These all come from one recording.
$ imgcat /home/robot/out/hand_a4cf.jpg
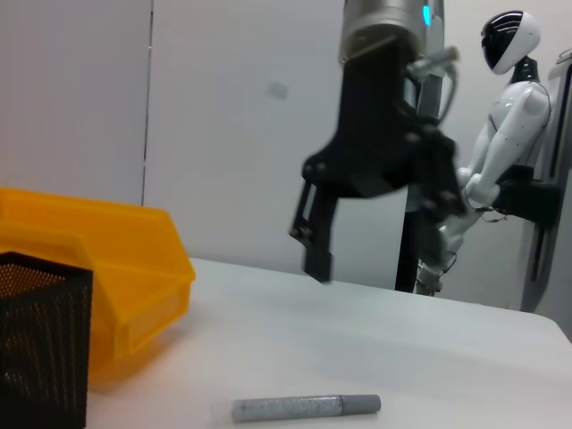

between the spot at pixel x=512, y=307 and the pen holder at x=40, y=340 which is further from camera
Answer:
the spot at pixel x=512, y=307
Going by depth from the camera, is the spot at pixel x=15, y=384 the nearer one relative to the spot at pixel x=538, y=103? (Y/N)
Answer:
Y
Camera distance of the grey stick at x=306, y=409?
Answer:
roughly 40.2 cm
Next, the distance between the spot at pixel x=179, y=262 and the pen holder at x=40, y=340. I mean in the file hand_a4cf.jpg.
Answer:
roughly 21.5 cm
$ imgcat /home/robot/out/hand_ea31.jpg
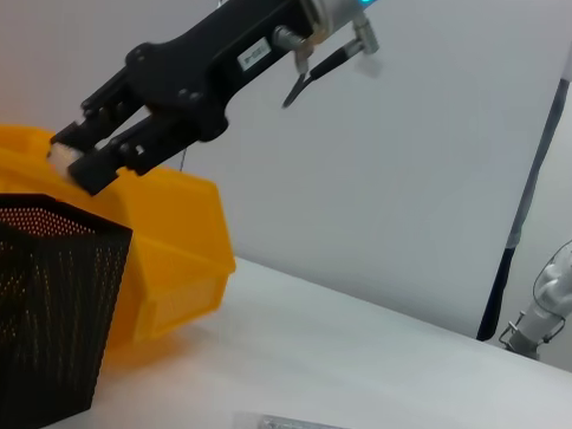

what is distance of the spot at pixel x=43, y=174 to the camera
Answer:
roughly 46.1 cm
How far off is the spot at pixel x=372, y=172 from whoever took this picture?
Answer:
roughly 84.4 cm
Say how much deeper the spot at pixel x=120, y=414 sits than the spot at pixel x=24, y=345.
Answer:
roughly 6.8 cm
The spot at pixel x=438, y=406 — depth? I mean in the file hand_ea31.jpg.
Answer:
roughly 55.8 cm
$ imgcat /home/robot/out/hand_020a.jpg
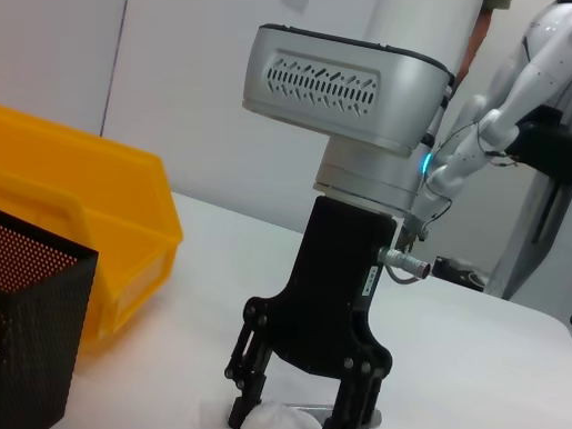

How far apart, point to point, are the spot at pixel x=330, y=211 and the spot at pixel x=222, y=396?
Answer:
roughly 17.7 cm
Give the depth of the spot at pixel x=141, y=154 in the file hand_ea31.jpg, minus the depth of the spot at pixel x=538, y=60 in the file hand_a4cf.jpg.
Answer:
-183.9 cm
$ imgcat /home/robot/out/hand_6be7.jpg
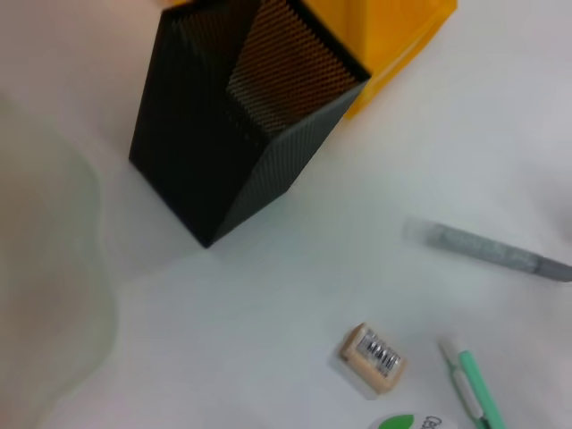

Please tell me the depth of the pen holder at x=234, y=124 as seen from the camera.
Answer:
roughly 22.8 cm
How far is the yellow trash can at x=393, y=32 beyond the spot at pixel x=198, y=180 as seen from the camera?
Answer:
roughly 13.4 cm
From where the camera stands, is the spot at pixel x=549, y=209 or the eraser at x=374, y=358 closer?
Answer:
the eraser at x=374, y=358
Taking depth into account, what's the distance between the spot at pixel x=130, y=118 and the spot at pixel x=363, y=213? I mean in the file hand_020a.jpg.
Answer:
roughly 55.5 cm
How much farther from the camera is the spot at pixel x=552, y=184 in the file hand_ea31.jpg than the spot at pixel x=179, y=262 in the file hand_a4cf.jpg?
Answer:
184.9 cm
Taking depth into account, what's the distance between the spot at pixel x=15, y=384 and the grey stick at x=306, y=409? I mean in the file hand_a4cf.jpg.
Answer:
roughly 19.9 cm
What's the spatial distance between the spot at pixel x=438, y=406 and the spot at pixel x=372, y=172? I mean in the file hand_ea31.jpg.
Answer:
roughly 34.8 cm
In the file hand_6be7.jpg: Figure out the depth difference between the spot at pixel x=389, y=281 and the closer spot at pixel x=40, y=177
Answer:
roughly 7.9 cm
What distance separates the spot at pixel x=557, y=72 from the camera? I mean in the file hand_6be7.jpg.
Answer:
roughly 51.9 cm
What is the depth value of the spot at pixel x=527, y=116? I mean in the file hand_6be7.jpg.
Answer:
roughly 47.1 cm
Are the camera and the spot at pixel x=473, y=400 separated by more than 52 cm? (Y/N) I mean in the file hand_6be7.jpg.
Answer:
N
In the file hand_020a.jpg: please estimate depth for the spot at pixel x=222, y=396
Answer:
roughly 46.8 cm
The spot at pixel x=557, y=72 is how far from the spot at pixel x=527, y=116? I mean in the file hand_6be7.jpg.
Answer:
roughly 8.5 cm
